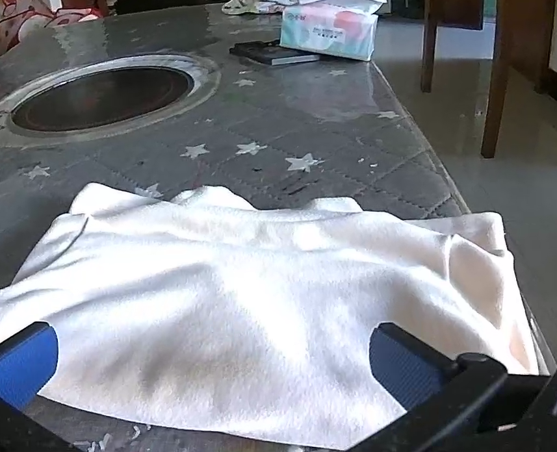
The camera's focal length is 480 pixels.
**Estimate how far from the lens the spot at pixel x=506, y=182 is.**
It's roughly 163.4 cm from the lens.

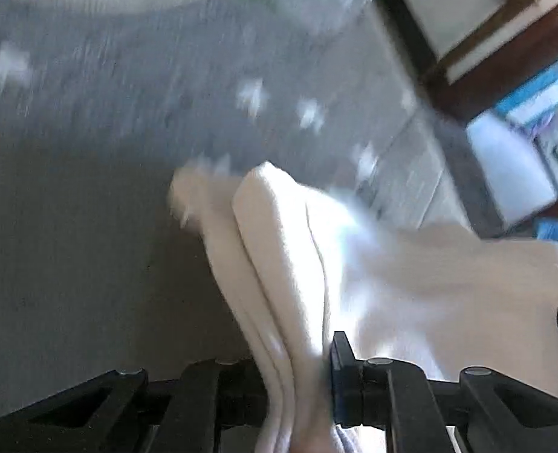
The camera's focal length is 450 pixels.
**Estimate how far from the lens the spot at pixel x=135, y=80 is.**
It's roughly 21.4 cm from the lens.

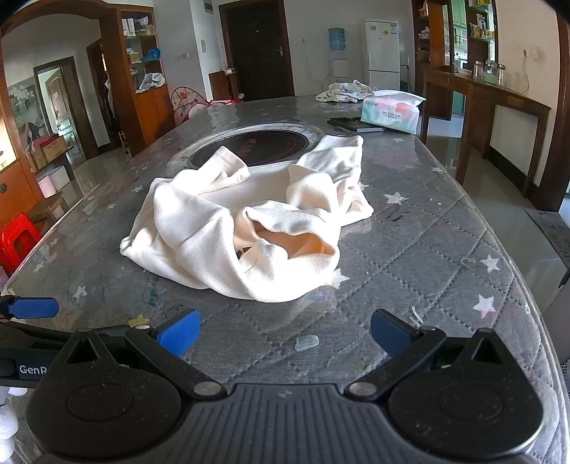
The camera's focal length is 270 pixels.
**Estimate how far from the lens the spot at pixel x=156, y=89 is.**
It's roughly 282.1 cm from the lens.

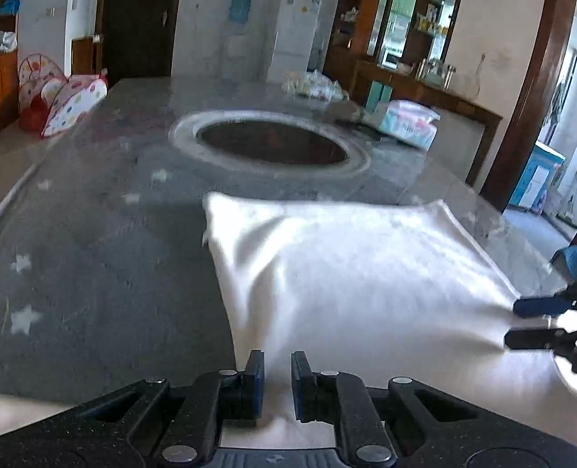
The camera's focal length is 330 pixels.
**Estimate how far from the lens the spot at pixel x=320, y=60 is.**
It's roughly 399.2 cm from the lens.

